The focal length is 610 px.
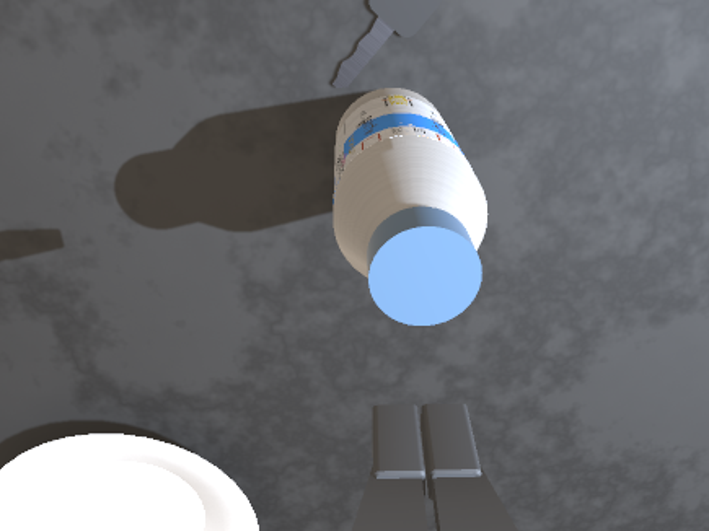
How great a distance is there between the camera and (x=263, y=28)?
243 mm

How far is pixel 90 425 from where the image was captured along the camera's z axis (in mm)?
338

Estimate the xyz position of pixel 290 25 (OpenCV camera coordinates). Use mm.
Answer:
(-26, -97, 242)

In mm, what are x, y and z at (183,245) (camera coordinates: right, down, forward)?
(-79, -10, 288)

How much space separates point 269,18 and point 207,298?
136 mm

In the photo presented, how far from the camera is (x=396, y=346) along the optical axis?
1.044ft

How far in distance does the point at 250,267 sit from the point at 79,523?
193 millimetres

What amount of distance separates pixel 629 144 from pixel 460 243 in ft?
0.513

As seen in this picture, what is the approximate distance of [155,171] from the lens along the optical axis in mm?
271

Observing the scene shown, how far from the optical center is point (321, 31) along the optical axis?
0.799 feet

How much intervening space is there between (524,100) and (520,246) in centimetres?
7.2

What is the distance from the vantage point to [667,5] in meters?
0.241

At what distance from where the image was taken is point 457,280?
16.2 centimetres

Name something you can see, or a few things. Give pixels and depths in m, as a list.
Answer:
- key [393, 15]: 0.238 m
- plate [111, 500]: 0.358 m
- bottle [408, 207]: 0.168 m

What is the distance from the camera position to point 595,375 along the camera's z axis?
0.331 meters
